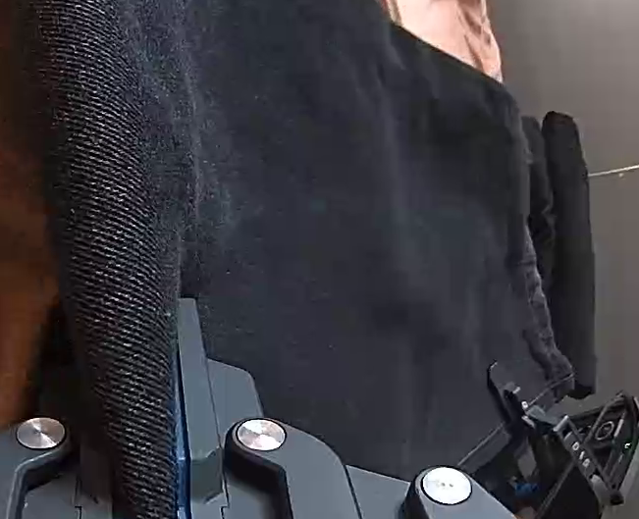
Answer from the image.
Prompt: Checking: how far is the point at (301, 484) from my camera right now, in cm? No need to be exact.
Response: I'd say 8 centimetres.

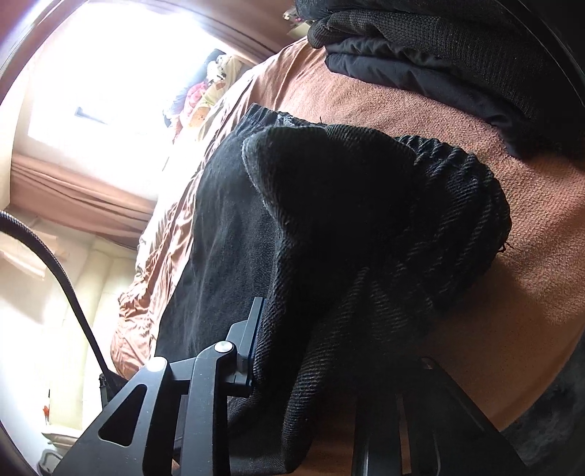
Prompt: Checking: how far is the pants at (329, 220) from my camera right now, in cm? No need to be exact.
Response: I'd say 8 centimetres.

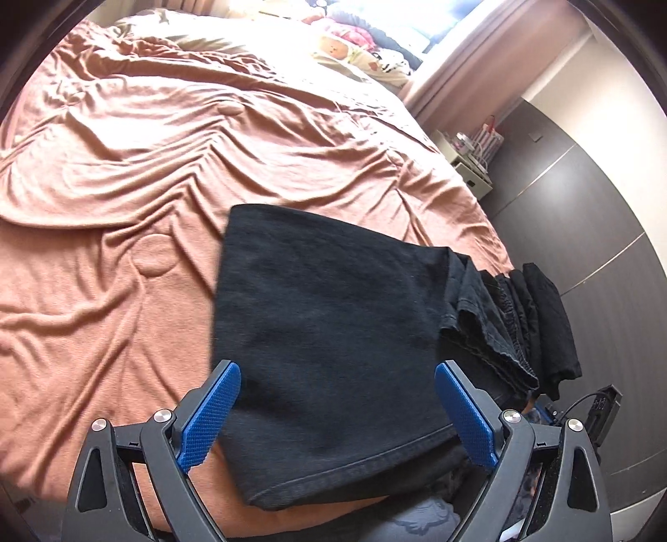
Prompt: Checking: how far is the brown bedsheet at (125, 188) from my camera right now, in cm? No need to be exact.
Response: I'd say 21 centimetres.

